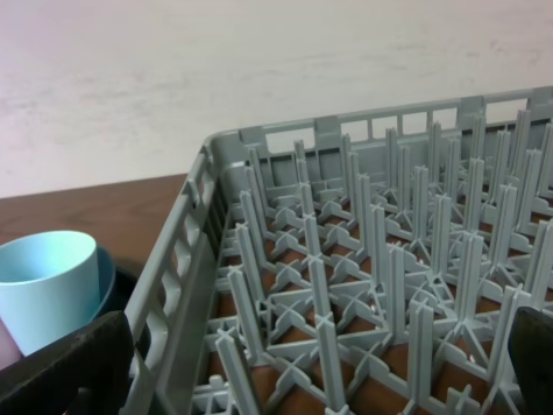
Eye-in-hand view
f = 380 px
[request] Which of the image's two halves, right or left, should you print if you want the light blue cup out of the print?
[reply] right
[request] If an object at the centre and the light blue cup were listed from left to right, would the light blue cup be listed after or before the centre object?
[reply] before
